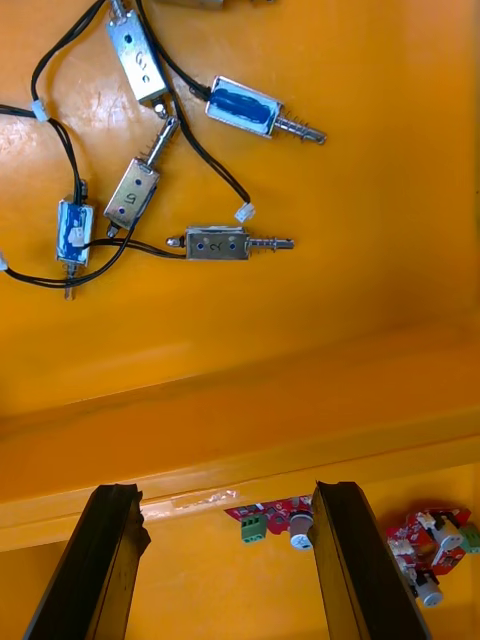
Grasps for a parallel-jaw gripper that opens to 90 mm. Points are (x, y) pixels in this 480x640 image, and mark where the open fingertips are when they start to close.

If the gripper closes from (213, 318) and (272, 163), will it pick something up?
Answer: No

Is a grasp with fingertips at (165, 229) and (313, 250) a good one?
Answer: Yes

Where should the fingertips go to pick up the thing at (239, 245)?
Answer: [[165, 226], [312, 254]]

